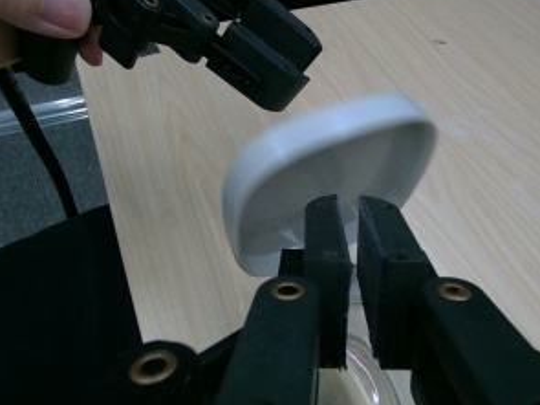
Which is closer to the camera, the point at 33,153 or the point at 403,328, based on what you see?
the point at 403,328

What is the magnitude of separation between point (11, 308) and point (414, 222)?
309 millimetres

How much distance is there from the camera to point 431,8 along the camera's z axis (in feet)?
1.58

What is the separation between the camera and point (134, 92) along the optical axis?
0.38m

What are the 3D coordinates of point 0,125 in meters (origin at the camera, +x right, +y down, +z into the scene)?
(-0.717, -0.207, 1.150)

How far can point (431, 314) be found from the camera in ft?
0.20

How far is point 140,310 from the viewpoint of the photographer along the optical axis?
262mm

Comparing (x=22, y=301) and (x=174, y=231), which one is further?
(x=22, y=301)

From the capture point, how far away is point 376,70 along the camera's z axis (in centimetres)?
40.5

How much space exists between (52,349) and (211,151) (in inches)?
7.40

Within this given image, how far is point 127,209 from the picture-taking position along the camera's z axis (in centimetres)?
30.5

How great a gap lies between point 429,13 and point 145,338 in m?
0.47

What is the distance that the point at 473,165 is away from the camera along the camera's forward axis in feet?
1.09

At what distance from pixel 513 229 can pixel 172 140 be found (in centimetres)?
28.7

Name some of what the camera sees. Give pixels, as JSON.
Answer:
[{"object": "clear container", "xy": [376, 396]}, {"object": "lid", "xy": [330, 176]}]

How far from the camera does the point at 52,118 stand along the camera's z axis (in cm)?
117.7

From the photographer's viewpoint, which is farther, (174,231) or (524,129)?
(524,129)

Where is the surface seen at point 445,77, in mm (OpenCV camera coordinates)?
(186, -132, 402)
